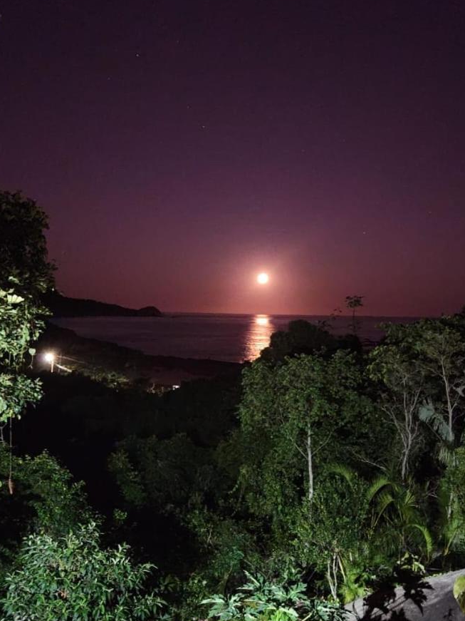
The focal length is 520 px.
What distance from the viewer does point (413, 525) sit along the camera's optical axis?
7.86 m

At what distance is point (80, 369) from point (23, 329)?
27484 mm

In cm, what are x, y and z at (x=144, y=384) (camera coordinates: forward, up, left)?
(3426, -491, 567)

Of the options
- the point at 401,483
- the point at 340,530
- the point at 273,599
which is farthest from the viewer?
the point at 401,483

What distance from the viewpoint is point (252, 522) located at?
11.7 metres

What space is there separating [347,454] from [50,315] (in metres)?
8.13

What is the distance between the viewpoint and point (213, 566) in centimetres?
957

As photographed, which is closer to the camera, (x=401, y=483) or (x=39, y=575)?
(x=39, y=575)

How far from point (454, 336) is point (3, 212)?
27.6 feet

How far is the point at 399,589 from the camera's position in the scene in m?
6.44

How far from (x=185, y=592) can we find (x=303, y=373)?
452 centimetres

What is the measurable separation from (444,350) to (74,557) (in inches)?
315

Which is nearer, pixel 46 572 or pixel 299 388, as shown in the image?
pixel 46 572

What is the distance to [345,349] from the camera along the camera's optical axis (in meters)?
11.9

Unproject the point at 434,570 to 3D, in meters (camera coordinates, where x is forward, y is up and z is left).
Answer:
(7.52, -3.94, -3.06)

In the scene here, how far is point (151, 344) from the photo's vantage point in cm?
7891

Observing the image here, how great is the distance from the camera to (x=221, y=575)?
930cm

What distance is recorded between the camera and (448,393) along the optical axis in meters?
9.98

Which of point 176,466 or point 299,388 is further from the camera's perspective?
point 176,466

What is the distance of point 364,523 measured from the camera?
8427 mm

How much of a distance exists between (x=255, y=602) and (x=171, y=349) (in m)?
70.9

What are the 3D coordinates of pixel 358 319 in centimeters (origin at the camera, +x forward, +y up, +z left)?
(1781, -35, -436)

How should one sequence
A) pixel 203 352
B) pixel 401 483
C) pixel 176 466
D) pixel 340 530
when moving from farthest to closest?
1. pixel 203 352
2. pixel 176 466
3. pixel 401 483
4. pixel 340 530
